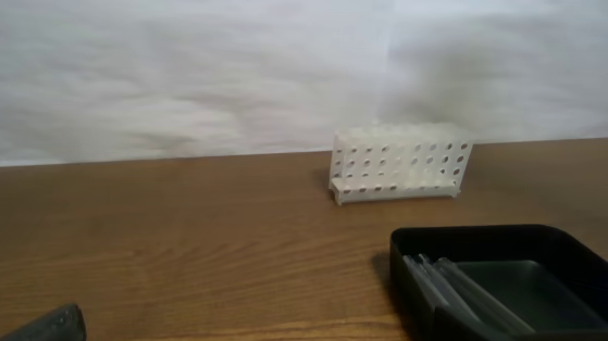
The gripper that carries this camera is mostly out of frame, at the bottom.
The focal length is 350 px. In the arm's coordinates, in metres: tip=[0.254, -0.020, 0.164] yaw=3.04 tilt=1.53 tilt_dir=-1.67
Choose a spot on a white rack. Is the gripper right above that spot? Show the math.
White rack: at (395, 161)
Where the gripper would land: below the image
Gap right in the image ≈ 0.162 m
Gap up in the image ≈ 0.372 m
Image right, in the arm's axes = (cos(yaw), sin(yaw)) = (cos(3.04), sin(3.04)) = (-0.995, 0.101)
Image up, in the arm's axes = (-sin(yaw), cos(yaw)) = (-0.101, -0.995)
Move = gap right * image right + gap up * image up = 0.162 * (-0.995, 0.101) + 0.372 * (-0.101, -0.995) = (-0.199, -0.354) m
New position = tip + move = (0.254, -0.020) + (-0.199, -0.354) = (0.055, -0.374) m
Distance to move = sqrt((-0.199)^2 + (-0.354)^2) = 0.406 m
Lined up (within 0.02 m)? 0.406 >= 0.02, so no
